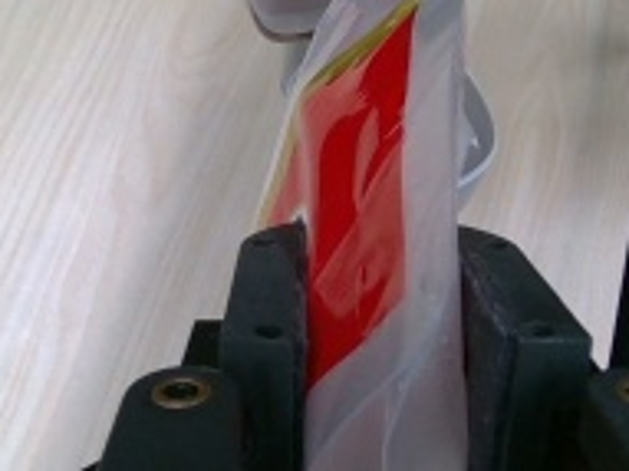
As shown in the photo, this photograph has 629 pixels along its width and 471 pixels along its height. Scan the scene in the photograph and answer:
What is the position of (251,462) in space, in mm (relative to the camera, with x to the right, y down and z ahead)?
(-8, 28, 85)

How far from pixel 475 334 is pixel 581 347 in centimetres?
1.4

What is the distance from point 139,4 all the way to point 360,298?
364 mm

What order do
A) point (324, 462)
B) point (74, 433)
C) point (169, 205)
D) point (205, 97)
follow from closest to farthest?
point (324, 462) < point (74, 433) < point (169, 205) < point (205, 97)

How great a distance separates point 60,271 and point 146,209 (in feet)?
0.172

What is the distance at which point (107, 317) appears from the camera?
34.6 centimetres

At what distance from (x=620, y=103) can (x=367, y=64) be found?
0.348 m

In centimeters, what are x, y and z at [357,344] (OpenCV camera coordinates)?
(0.6, 1.4, 9.4)

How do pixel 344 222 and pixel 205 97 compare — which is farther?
pixel 205 97

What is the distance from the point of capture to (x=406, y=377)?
90 millimetres

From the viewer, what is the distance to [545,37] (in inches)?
16.71

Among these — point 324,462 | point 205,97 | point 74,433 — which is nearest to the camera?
point 324,462

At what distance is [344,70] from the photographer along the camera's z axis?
0.114 meters

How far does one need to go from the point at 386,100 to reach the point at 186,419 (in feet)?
0.175

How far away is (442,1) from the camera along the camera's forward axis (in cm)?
10.3

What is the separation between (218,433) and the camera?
7.0 centimetres

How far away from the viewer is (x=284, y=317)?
8.8 centimetres

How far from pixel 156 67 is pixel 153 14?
0.115 feet

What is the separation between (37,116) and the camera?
385mm

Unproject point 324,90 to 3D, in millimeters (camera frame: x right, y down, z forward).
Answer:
(2, -23, 118)

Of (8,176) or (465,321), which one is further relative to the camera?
(8,176)

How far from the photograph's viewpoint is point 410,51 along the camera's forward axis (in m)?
0.101

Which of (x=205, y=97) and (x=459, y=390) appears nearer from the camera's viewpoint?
(x=459, y=390)
